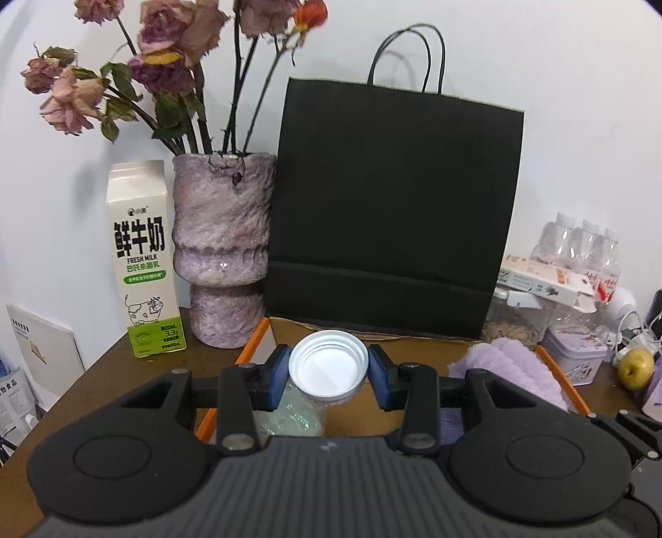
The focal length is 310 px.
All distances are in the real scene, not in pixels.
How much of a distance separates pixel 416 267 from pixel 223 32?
1.403 ft

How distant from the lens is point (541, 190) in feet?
1.22

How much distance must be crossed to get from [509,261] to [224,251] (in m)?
0.35

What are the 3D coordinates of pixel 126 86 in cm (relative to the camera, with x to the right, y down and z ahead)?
(-23.8, -22.1, 25.2)

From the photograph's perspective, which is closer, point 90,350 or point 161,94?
point 161,94

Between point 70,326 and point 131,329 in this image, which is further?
point 70,326

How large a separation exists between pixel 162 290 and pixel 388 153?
0.29 meters

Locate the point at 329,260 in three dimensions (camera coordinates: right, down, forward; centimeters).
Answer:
(-0.1, -1.6, 32.6)

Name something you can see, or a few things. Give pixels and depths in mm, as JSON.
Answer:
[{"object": "white lid", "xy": [328, 369], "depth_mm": 132}]

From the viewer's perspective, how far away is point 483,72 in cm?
32.3

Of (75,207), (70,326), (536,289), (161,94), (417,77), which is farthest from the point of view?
(70,326)

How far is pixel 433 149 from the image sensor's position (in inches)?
10.77

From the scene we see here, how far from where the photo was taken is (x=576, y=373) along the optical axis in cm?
31.8

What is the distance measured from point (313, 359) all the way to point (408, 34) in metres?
0.42

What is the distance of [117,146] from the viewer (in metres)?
0.40

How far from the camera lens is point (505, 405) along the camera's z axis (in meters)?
0.08

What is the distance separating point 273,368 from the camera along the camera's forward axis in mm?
113

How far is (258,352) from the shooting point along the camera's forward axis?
28.7 cm
